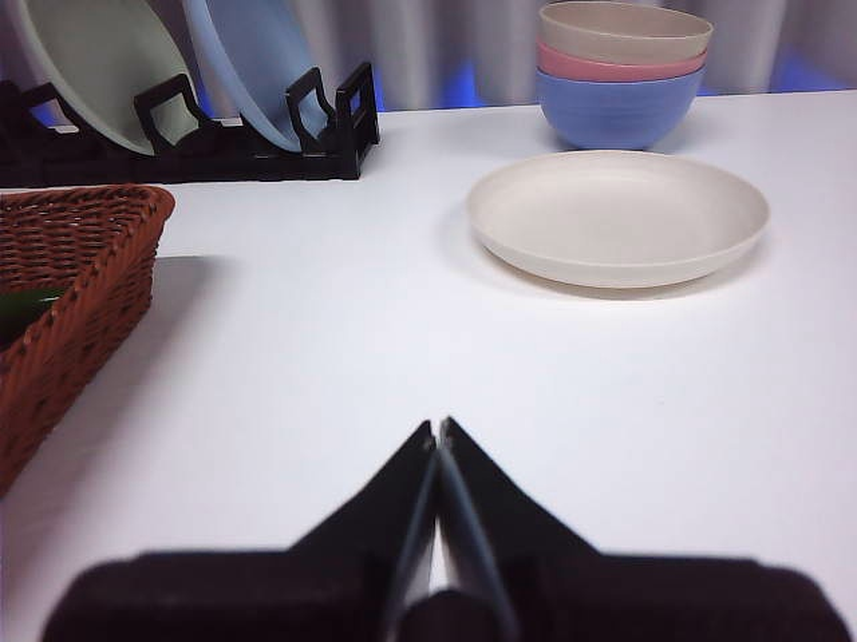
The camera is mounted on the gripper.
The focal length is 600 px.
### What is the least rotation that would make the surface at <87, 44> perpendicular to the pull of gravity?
76°

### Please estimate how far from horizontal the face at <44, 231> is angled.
69°

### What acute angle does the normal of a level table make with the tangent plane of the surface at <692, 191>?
50°

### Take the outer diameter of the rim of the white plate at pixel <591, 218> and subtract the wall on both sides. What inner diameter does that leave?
0.191 m

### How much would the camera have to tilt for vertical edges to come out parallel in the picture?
34°

